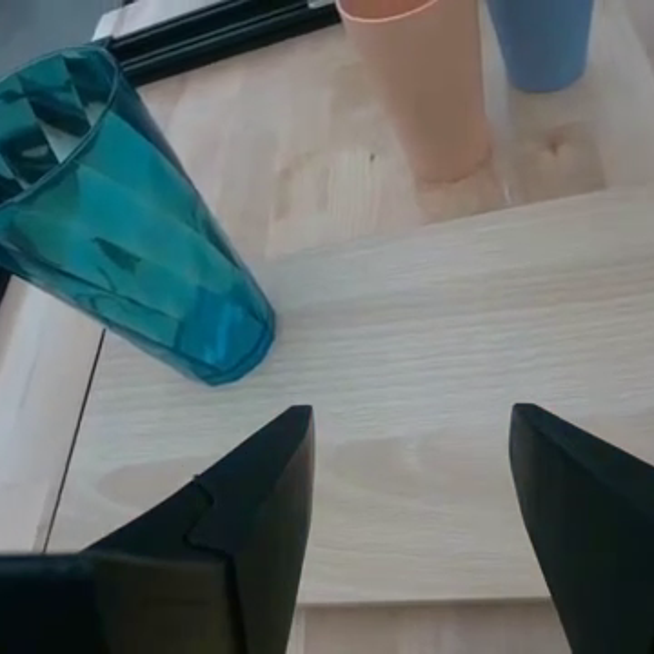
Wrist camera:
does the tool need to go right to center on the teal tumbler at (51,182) No.
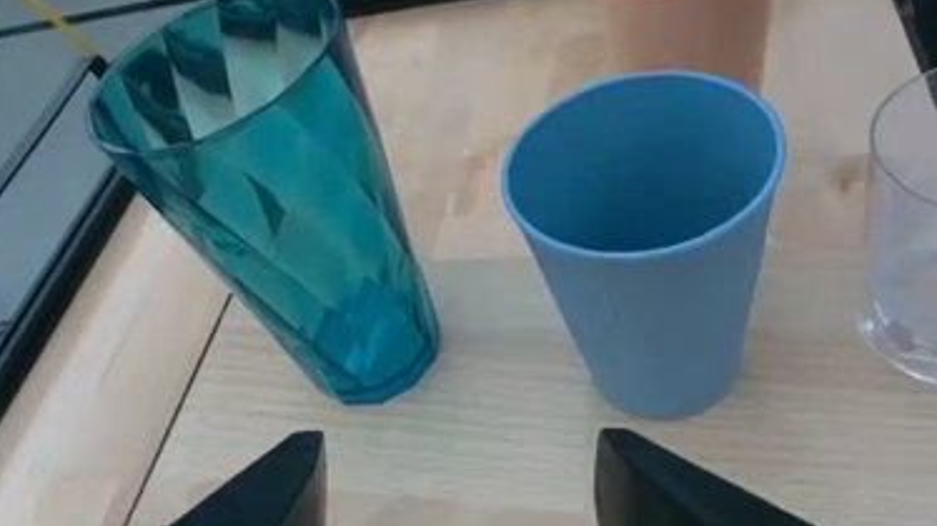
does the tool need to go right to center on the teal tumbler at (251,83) No.
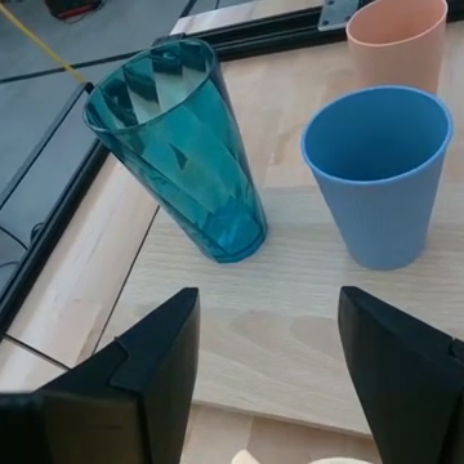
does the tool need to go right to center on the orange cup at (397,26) Yes.
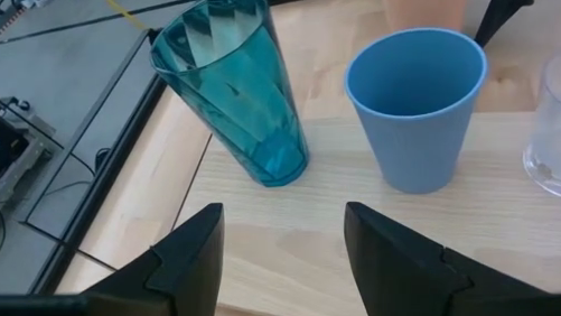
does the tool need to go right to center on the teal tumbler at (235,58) No.
